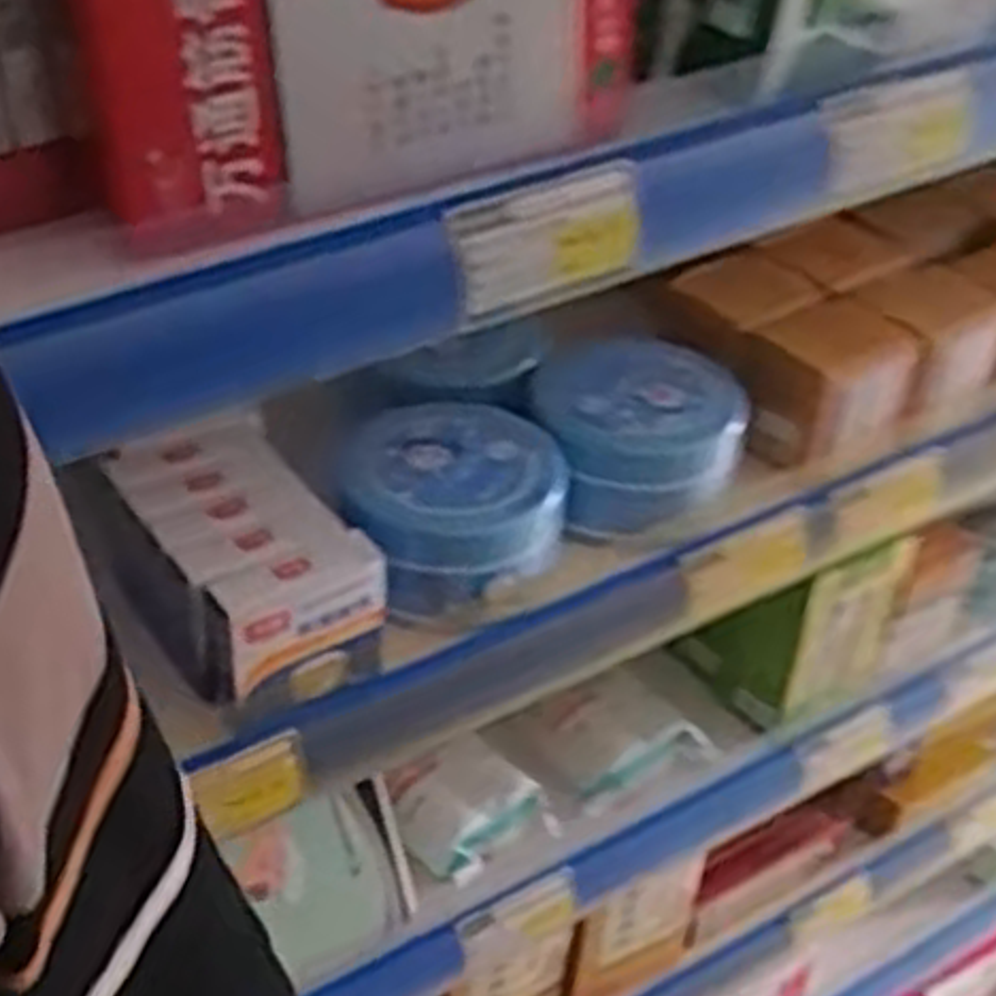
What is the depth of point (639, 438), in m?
0.609
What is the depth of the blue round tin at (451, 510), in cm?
59.6
